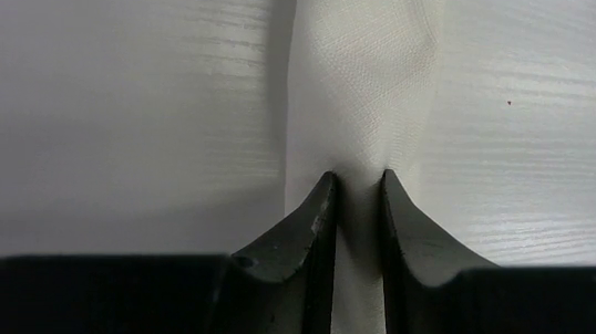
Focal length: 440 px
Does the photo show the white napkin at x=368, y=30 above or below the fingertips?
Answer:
above
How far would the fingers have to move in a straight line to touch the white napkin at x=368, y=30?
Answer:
5.1 centimetres
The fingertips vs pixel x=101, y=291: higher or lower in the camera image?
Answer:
higher
